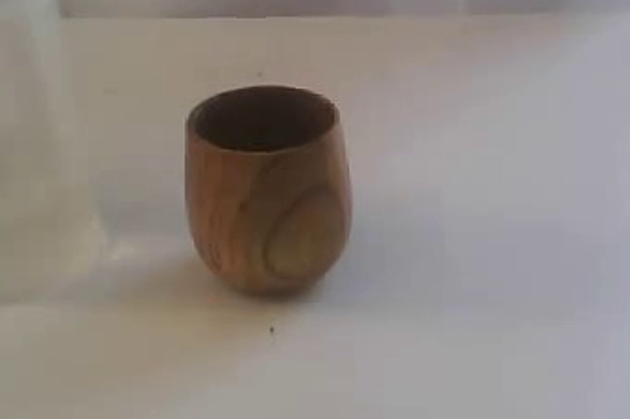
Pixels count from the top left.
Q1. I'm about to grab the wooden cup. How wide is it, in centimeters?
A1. Maybe 7.9 cm.

